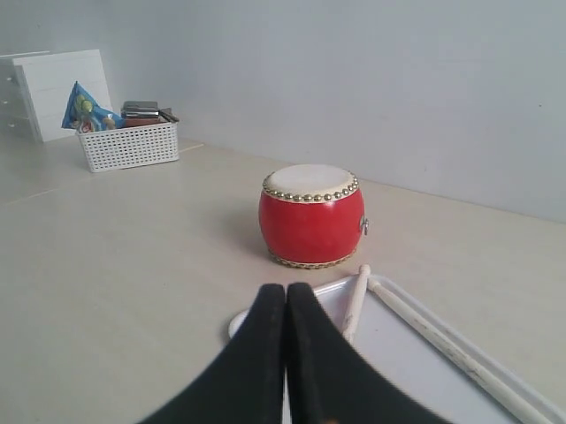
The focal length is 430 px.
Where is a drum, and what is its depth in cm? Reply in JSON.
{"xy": [313, 223], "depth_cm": 51.7}
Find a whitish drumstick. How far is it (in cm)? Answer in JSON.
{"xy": [516, 404], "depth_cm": 34.5}
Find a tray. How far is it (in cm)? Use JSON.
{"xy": [387, 344], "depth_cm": 41.8}
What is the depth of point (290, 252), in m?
0.547
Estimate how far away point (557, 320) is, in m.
0.442
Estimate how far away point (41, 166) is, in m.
1.077
